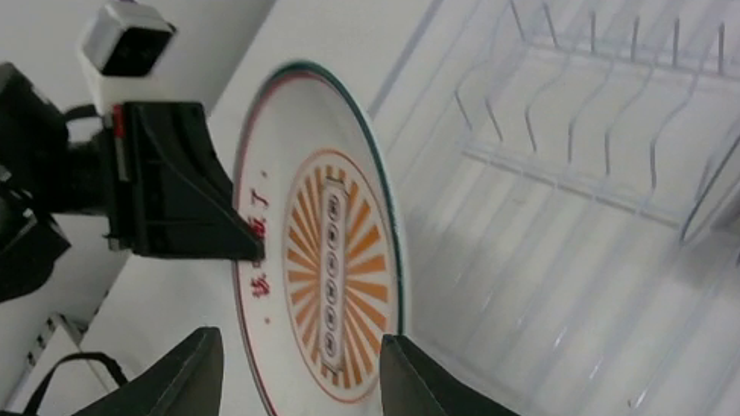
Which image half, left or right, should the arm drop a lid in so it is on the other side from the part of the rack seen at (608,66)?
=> Left
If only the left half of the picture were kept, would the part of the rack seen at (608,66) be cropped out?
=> Yes
